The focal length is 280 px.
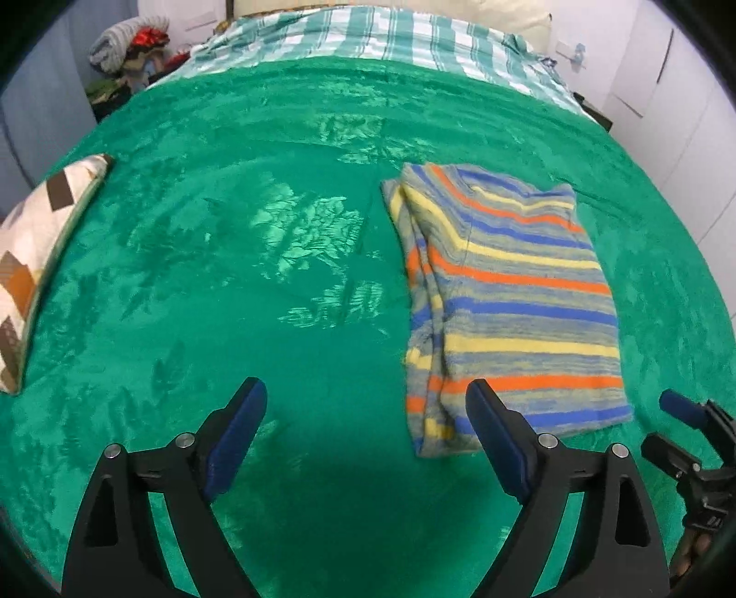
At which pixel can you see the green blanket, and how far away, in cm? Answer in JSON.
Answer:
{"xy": [229, 275], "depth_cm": 20.6}

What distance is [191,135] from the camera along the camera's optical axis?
0.330 m

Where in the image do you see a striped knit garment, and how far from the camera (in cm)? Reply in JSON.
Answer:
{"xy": [511, 303], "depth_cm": 20.7}

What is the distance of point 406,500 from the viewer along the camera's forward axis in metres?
0.138

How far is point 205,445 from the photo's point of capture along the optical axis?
6.7 centimetres

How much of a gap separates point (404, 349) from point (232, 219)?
7.54 inches

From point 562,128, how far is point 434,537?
2.542 feet

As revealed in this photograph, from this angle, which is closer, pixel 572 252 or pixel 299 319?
pixel 299 319

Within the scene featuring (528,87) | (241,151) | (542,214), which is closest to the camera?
(542,214)

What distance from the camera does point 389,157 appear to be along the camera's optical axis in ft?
0.963

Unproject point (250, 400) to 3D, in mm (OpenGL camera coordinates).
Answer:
(-44, -37, -99)

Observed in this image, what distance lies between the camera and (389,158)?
0.293m

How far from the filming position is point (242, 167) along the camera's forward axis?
10.92 inches

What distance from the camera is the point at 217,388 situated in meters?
0.164

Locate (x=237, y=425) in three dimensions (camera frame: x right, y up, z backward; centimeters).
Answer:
(-4.3, -4.1, -8.3)

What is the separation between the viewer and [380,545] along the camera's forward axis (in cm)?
12.2

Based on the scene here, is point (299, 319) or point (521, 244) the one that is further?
point (521, 244)

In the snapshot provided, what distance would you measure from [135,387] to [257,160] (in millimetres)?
268

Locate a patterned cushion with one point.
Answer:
[41, 257]

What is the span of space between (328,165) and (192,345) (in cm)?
22.4
